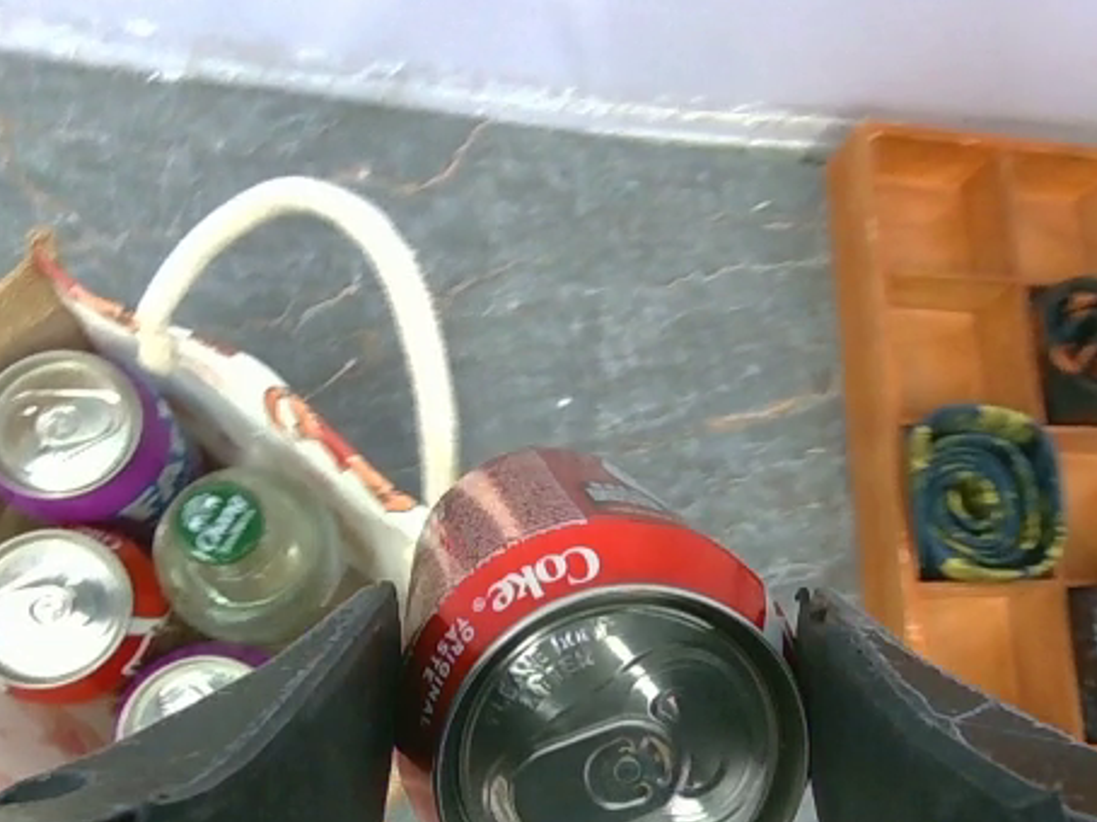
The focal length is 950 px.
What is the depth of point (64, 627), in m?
0.319
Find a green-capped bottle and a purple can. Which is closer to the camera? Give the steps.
Green-capped bottle: pixel (245, 547), depth ≈ 28.7 cm
Purple can: pixel (78, 443), depth ≈ 33.3 cm
Depths: 28.7 < 33.3
Closer: green-capped bottle
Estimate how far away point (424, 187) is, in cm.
50.3
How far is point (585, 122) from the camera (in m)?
0.530
